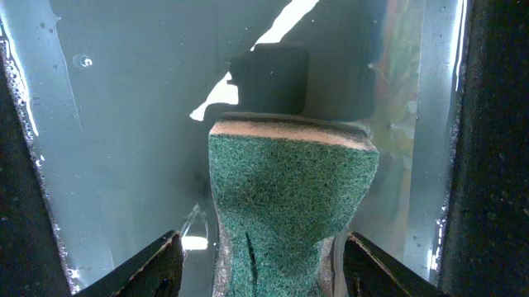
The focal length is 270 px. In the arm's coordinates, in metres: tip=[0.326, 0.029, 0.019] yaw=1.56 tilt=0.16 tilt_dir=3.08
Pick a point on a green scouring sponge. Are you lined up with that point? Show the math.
Green scouring sponge: at (288, 198)
Spot straight below the gripper: (261, 245)
Error right in the picture ≈ 0.009 m
Error up in the picture ≈ 0.020 m
Picture right, in the arm's axes = (cos(yaw), sin(yaw)) = (cos(1.56), sin(1.56)) = (0.011, 1.000)
Picture up, in the arm's axes = (-sin(yaw), cos(yaw)) = (-1.000, 0.011)
Move = error right × picture right + error up × picture up = 0.009 × (0.011, 1.000) + 0.020 × (-1.000, 0.011) = (-0.020, 0.009) m
Target = tip + move = (0.326, 0.029) + (-0.020, 0.009) = (0.306, 0.038) m
Distance to move = √((-0.020)² + 0.009²) = 0.022 m
Lined up (within 0.02 m)? 0.022 ≥ 0.02, so no
